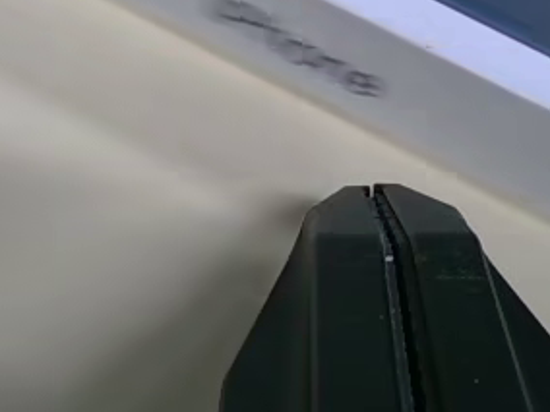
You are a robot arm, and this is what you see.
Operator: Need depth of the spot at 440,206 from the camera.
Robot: roughly 8.2 cm
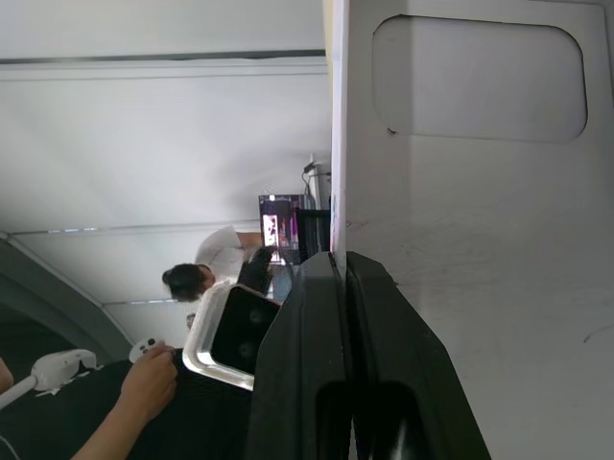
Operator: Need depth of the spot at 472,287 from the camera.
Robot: roughly 11.3 cm
